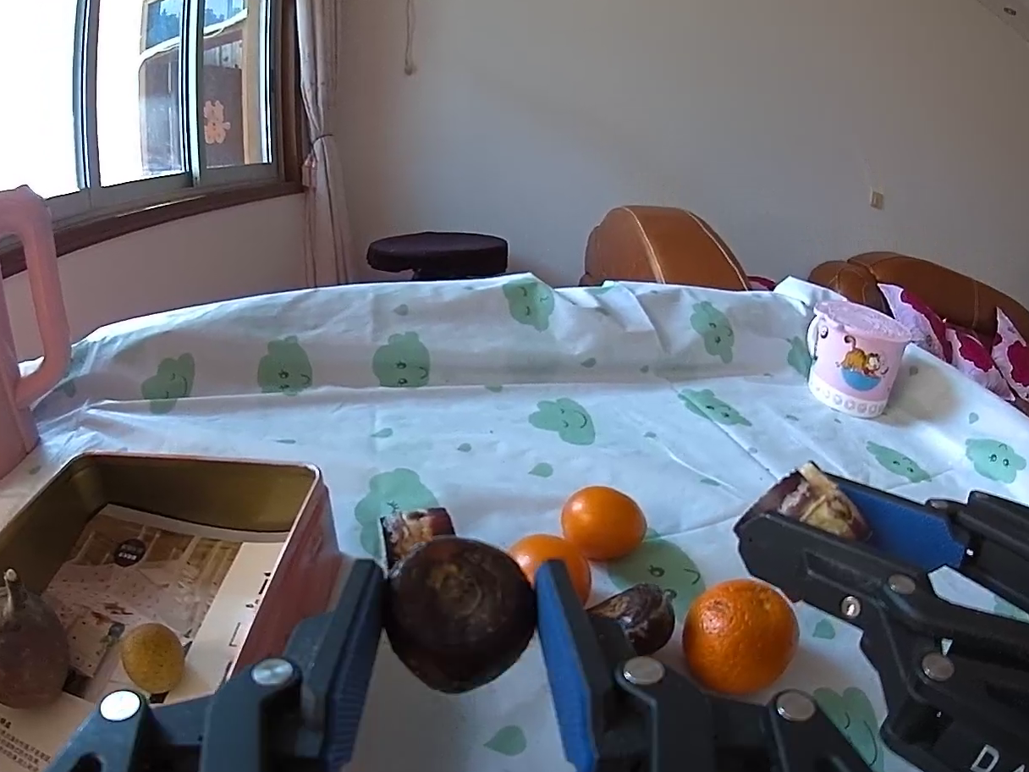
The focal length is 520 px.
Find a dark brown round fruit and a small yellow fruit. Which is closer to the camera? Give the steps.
Dark brown round fruit: pixel (461, 614), depth ≈ 11.0 cm
Small yellow fruit: pixel (151, 648), depth ≈ 15.2 cm
Depths: 11.0 < 15.2
Closer to the camera: dark brown round fruit
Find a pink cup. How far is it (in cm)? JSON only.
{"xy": [855, 343], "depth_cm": 33.8}
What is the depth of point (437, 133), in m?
2.156
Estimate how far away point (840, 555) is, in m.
0.093
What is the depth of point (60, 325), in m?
0.295
